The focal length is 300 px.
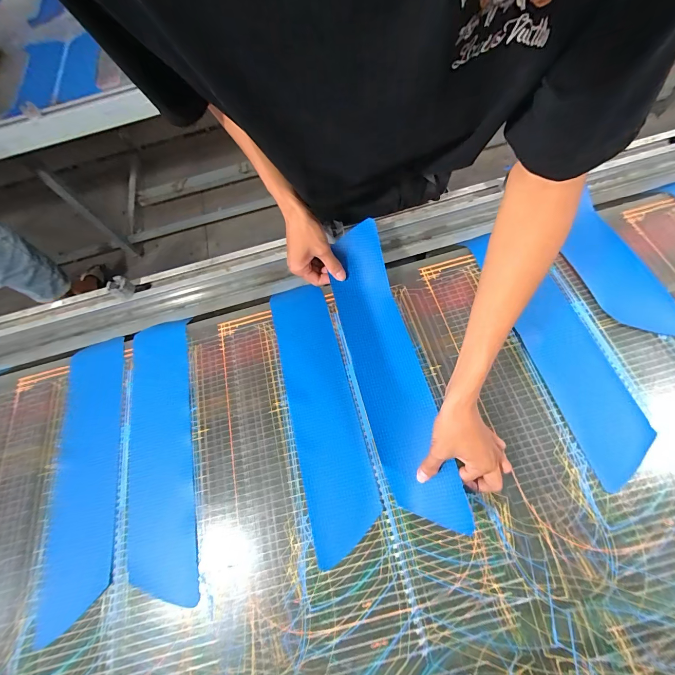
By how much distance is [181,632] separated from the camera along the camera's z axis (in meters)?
0.395

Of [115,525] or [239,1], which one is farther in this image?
[115,525]

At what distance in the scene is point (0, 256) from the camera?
1.083 metres

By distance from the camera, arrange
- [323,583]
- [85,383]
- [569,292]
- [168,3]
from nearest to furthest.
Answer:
[168,3] < [323,583] < [569,292] < [85,383]

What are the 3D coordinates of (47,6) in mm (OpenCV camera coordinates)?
(-1338, -1527, 1394)

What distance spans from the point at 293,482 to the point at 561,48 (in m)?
0.532

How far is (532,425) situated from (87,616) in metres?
0.679

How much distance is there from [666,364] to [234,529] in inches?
27.25

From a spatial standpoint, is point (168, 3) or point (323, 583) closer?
point (168, 3)

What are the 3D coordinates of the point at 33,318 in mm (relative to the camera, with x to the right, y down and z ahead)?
(-632, -40, 628)

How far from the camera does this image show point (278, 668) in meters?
0.374

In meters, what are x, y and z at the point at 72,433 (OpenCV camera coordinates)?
(-0.472, 0.171, 0.538)

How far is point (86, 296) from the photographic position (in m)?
0.624

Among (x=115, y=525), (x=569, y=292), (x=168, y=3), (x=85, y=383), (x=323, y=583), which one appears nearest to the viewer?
(x=168, y=3)

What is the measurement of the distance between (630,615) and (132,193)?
100.38 inches

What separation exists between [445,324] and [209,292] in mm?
466

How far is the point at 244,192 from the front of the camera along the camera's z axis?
1.781 metres

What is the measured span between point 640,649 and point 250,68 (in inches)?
28.34

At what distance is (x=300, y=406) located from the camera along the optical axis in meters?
0.501

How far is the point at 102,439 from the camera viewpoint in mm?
542

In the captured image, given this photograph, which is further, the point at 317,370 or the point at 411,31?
the point at 317,370

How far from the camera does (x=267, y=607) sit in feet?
1.311

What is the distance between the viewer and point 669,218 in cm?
54.8
